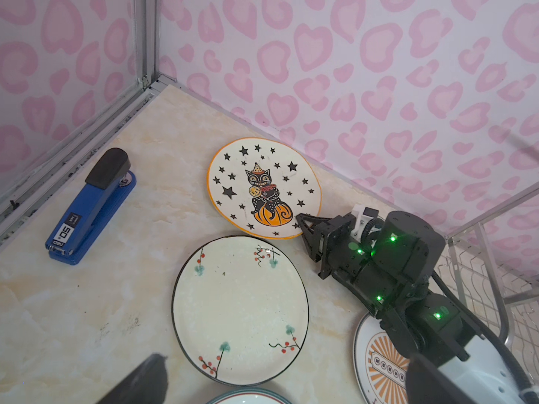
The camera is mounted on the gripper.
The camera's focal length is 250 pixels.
When adding a border on one side to centre the blue stapler, which side is left without a border, left or right?
Answer:
right
Suppose the blue stapler is slid to the left in the camera's view while the gripper stays still. Relative to the gripper, is the blue stapler moving toward it or away from it?
Answer:
away from it
